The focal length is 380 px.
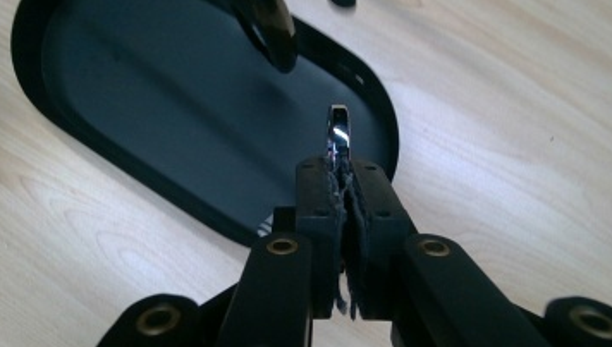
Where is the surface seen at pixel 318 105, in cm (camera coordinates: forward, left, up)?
(28.2, -1.0, 5.1)

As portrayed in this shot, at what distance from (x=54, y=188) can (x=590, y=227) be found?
1.310ft

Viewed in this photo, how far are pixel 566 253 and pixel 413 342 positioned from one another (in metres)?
0.263

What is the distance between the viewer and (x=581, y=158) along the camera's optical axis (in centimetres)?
27.7

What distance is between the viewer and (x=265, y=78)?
28.5 cm

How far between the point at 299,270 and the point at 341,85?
0.772 ft

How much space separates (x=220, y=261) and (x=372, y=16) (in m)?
0.221

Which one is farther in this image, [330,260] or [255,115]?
[255,115]

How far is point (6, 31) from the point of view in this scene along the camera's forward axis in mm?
297

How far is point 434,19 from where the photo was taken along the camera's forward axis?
11.51 inches

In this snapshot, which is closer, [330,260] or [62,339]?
[330,260]

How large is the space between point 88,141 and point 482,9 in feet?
1.034

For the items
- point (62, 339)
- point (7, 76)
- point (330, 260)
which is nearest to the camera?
point (330, 260)

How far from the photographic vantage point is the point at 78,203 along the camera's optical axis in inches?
10.97

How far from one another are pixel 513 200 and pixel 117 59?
1.045ft

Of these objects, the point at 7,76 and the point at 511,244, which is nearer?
the point at 511,244

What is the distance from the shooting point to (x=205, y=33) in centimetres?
29.0

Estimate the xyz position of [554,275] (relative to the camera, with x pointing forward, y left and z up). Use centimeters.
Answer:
(26.7, -17.9, -7.4)

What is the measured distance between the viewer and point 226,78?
28.6 cm

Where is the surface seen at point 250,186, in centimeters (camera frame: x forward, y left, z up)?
(27.7, 4.1, -1.0)

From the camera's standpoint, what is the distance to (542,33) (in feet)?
0.949

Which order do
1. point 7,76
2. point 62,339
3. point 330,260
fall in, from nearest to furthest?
point 330,260
point 62,339
point 7,76

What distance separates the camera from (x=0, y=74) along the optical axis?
292 millimetres
